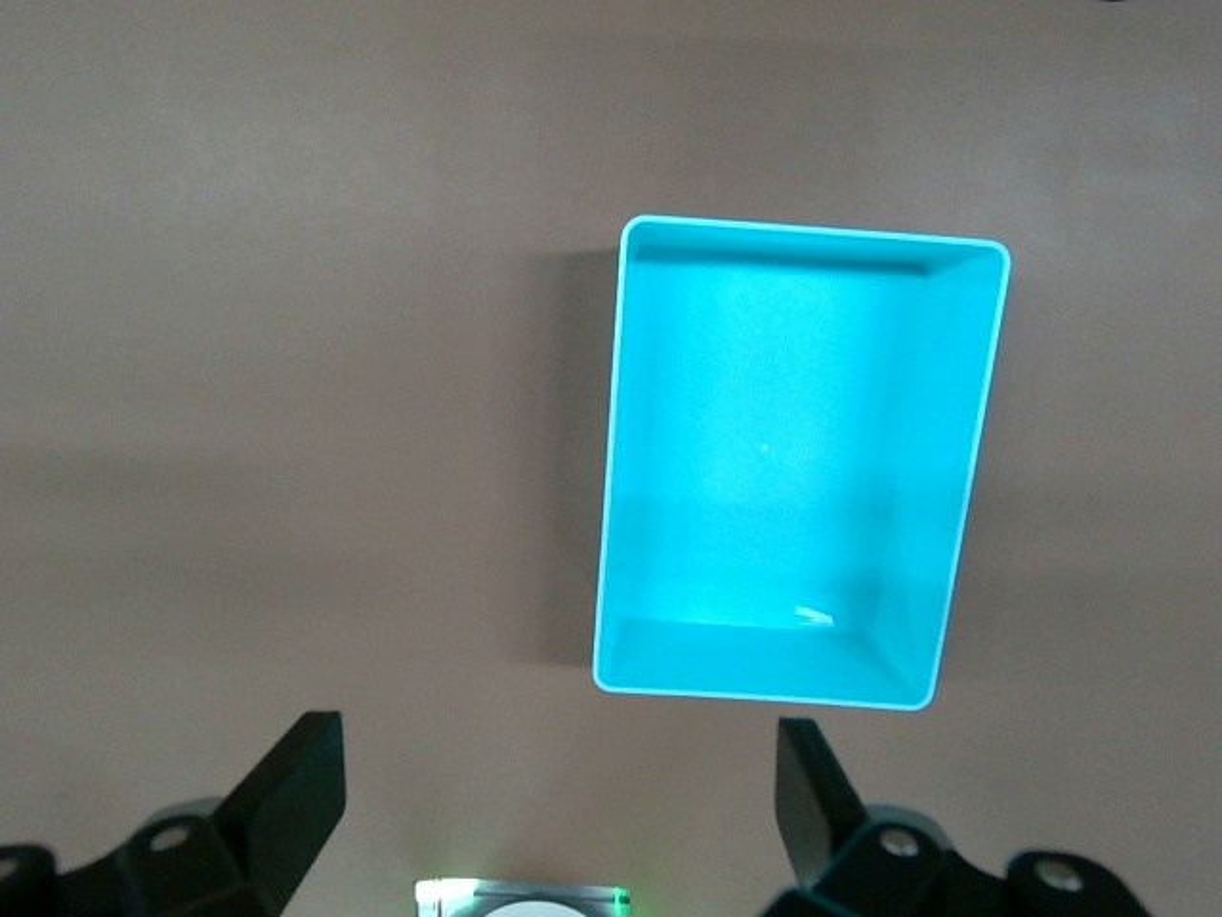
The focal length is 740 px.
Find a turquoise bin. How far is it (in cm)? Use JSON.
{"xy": [804, 367], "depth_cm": 56.0}
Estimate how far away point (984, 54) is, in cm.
50.8
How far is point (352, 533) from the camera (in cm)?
59.3
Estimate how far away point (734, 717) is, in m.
0.625
